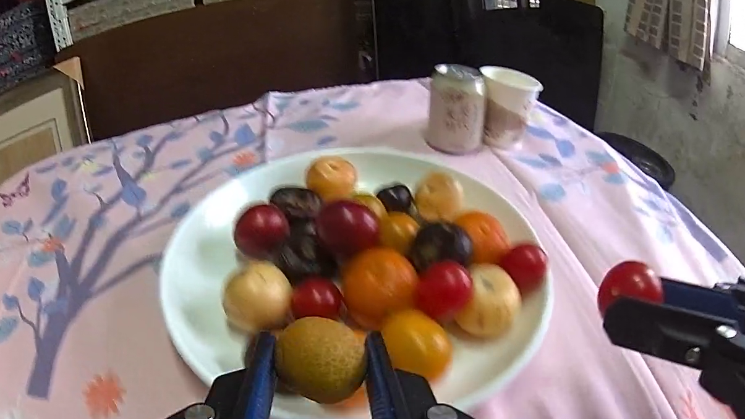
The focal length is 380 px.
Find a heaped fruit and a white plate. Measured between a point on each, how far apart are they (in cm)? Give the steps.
Heaped fruit: pixel (379, 282), depth: about 20.4 cm
White plate: pixel (192, 312), depth: about 22.1 cm
Offset across the image: about 11.2 cm
Depth offset = 22.1 - 20.4 = 1.7 cm
Total distance = sqrt(offset across the image^2 + depth offset^2) = sqrt(11.2^2 + 1.7^2) = 11.3 cm
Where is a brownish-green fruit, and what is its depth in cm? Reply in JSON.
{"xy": [321, 359], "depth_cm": 10.5}
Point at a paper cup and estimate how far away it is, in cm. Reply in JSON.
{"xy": [510, 106], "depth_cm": 36.1}
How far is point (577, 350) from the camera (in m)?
0.201
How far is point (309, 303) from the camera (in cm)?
21.0
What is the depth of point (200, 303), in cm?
23.6
